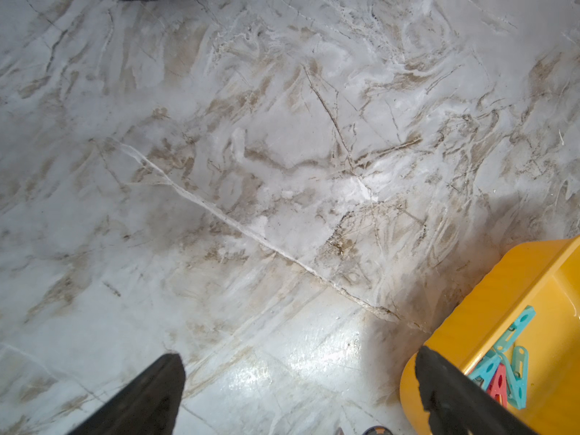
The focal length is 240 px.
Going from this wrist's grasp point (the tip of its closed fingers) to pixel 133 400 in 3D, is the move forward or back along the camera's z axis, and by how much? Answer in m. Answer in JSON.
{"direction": "back", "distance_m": 0.023}

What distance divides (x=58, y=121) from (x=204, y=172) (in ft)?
0.399

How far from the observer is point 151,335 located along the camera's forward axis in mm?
211

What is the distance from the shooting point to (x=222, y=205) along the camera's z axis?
0.224 meters

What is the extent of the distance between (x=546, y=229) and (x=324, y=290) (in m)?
0.263

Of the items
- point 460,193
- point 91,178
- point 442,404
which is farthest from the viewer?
point 460,193

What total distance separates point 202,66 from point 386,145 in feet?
0.614

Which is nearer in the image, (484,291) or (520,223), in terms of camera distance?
(484,291)

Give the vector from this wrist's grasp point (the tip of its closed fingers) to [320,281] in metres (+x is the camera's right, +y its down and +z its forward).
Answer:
(0.025, 0.004, 0.136)

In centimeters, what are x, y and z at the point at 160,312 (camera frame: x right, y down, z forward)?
(-11.1, 7.7, 21.3)

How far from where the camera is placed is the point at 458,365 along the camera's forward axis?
0.177 meters

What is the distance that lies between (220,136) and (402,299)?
0.228m

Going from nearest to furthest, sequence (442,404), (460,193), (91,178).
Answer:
1. (442,404)
2. (91,178)
3. (460,193)

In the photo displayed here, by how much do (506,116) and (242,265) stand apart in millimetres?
321

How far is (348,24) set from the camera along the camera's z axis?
0.248 metres

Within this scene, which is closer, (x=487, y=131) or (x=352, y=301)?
(x=352, y=301)

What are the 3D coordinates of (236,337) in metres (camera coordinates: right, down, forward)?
(-0.047, 0.101, 0.218)

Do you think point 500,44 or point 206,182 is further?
point 500,44

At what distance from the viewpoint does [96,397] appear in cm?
20.4

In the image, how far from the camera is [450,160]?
0.829ft

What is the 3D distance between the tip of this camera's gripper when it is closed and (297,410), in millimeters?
170

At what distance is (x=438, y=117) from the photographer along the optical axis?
254mm

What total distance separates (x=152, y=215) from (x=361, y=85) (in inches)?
9.01

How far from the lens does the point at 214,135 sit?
0.227 m

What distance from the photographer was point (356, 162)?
241 mm

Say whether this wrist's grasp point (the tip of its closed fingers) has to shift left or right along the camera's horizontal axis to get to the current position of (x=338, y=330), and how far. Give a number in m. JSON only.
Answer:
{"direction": "right", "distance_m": 0.042}

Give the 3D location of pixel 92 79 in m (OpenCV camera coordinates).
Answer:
(-0.167, -0.110, 0.219)
